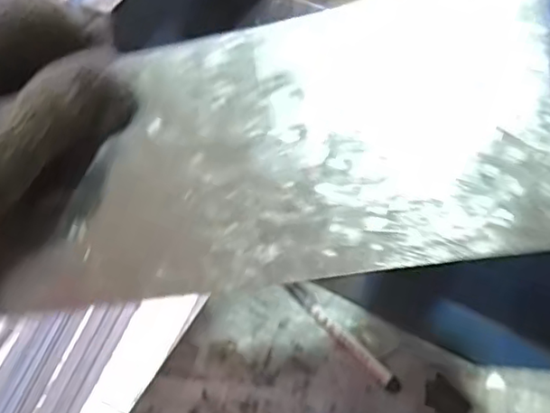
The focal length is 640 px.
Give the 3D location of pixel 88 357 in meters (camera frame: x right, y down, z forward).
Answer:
(-0.319, 0.257, 1.074)

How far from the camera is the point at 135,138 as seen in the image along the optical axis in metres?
0.257

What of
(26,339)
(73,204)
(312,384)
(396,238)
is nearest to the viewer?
(396,238)

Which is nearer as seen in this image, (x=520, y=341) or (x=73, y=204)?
(x=73, y=204)

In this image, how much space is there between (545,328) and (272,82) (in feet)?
1.200

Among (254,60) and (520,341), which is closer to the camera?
(254,60)

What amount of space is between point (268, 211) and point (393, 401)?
1.030ft

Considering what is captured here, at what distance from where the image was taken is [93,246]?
0.843 ft

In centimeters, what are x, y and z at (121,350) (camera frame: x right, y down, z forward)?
(-26.2, 24.5, 107.4)

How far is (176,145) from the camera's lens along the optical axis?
0.828ft

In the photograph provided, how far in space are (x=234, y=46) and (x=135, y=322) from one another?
921mm

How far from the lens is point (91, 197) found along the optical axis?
259mm

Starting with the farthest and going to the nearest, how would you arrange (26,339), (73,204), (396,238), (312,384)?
(26,339) → (312,384) → (73,204) → (396,238)

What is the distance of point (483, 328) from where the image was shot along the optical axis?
514 mm

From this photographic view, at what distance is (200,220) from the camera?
0.806 ft

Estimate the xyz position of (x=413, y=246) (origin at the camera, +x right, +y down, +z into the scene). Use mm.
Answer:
(50, 15, 233)

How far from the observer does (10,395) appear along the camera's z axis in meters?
1.047

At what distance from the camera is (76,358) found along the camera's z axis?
1074 millimetres

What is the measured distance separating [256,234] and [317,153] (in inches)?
1.51

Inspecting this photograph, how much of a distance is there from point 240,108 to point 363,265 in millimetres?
76

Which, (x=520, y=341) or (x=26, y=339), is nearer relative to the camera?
(x=520, y=341)

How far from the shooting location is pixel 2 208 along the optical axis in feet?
0.791

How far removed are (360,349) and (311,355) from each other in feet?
0.133
